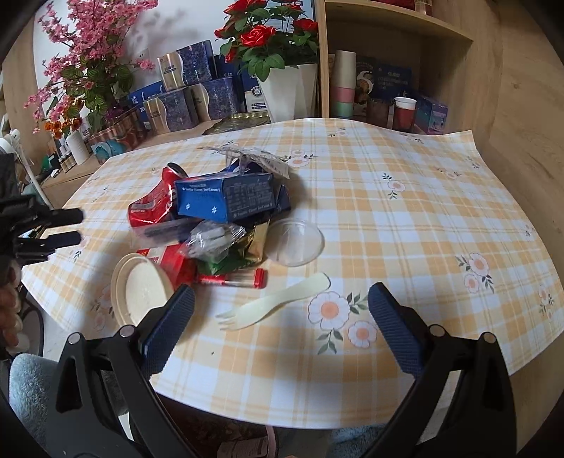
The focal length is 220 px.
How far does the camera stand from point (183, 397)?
130 mm

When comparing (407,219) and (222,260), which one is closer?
(222,260)

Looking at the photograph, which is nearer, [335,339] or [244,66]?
[335,339]

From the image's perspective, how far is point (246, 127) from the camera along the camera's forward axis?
0.631 metres

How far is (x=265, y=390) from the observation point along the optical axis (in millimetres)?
139

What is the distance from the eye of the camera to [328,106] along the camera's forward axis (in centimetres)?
47.4

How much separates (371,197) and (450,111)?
538 mm

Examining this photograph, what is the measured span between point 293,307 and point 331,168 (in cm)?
25.2

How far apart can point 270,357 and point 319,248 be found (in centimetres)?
12.7

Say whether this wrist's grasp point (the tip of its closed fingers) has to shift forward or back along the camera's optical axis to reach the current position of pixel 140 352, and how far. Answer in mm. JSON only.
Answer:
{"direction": "back", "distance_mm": 72}

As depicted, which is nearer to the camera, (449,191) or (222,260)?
(222,260)

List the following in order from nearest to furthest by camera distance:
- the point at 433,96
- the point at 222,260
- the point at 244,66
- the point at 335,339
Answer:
the point at 335,339, the point at 222,260, the point at 244,66, the point at 433,96

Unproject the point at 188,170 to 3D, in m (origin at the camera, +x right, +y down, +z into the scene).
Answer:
(-0.192, -0.112, 0.402)

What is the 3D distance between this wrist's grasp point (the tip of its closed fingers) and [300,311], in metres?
0.076

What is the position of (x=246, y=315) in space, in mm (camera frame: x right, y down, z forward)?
(-34, 83, 188)

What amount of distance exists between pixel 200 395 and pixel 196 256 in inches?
5.10

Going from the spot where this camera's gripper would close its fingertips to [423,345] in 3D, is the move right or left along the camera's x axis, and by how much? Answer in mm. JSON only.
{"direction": "right", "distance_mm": 49}

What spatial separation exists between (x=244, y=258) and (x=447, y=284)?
228mm

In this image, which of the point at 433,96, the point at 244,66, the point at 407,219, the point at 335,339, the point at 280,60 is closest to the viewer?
the point at 335,339

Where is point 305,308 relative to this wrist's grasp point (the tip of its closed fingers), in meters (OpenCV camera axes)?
(0.021, 0.040, 0.062)

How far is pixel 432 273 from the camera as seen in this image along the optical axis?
0.647ft

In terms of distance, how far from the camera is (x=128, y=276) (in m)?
0.185

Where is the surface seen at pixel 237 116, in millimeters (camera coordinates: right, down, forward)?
(-170, -410, 728)

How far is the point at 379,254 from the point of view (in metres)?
0.226

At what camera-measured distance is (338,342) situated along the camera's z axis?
16.4cm

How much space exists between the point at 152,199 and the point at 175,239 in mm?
109

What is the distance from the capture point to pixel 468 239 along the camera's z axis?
221 millimetres
